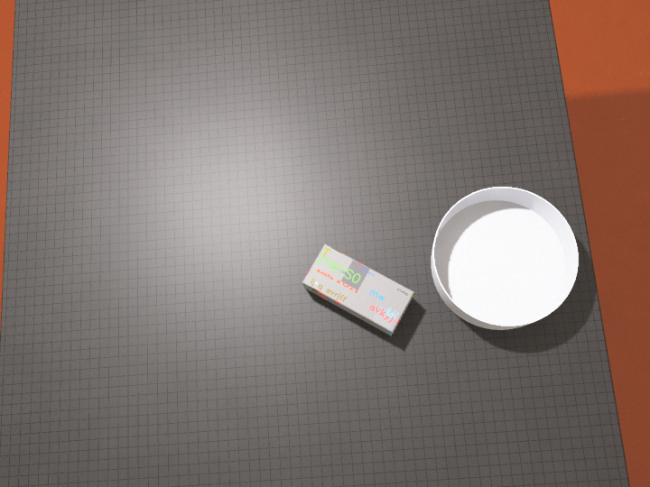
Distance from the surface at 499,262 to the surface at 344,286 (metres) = 0.155
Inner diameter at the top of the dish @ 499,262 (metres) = 0.131
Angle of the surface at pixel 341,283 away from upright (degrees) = 90
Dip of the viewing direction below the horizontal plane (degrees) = 76
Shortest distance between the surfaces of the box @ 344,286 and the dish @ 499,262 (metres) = 0.023
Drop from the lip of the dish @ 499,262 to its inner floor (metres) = 0.036
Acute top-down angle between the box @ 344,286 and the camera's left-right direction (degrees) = 30
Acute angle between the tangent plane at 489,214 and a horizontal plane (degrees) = 0
